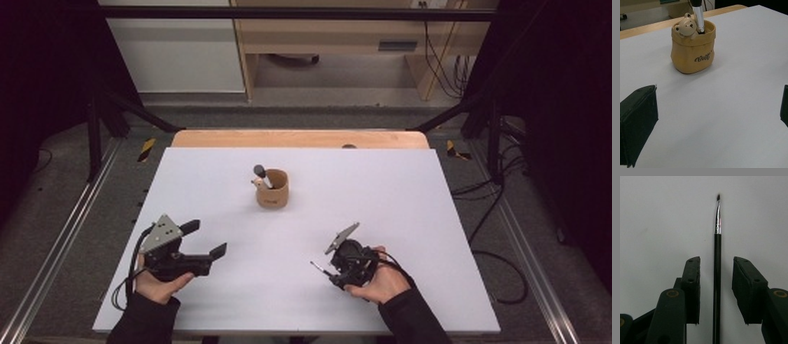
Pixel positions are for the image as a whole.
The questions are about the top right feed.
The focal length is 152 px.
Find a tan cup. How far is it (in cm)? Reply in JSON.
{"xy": [693, 49], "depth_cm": 25.6}
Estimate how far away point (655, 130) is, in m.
0.205
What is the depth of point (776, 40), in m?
0.412
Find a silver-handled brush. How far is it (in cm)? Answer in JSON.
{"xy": [697, 13], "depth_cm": 22.0}
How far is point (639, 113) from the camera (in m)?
0.074
